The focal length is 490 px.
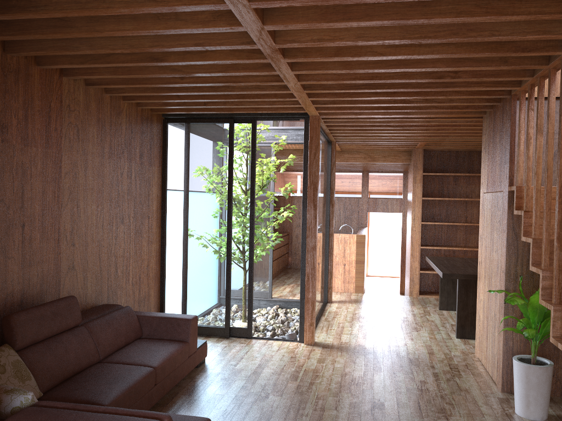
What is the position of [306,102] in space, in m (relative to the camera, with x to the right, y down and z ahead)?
(0.15, -0.95, 4.19)

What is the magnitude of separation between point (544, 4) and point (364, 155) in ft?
19.4

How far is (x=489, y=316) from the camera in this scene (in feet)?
13.7

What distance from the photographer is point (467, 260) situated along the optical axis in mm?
6353

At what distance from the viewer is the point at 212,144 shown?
16.6ft

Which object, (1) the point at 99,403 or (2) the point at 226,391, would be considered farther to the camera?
(2) the point at 226,391

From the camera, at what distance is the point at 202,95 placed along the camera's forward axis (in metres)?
4.17

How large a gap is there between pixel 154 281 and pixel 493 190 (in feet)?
11.1

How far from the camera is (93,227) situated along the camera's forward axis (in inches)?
154

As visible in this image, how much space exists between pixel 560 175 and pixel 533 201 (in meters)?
0.75

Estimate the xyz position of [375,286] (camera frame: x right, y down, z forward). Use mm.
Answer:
(1944, 1641, 10910)

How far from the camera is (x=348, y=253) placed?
25.4ft

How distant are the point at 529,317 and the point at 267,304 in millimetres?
4294

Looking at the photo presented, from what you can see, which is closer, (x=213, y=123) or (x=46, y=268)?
(x=46, y=268)

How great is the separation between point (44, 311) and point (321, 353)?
2.54m

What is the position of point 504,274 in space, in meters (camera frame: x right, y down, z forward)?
(1.67, 0.47, 3.76)

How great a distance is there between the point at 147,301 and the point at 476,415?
3157 mm

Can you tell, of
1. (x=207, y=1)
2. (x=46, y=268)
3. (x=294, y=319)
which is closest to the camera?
(x=207, y=1)

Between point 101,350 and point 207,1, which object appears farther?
point 101,350

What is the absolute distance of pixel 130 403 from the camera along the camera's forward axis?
2.93m

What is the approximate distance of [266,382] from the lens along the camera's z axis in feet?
12.7

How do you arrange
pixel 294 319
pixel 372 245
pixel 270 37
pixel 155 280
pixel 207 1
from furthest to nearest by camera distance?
pixel 372 245, pixel 294 319, pixel 155 280, pixel 270 37, pixel 207 1

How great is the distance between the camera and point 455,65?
3.02 m
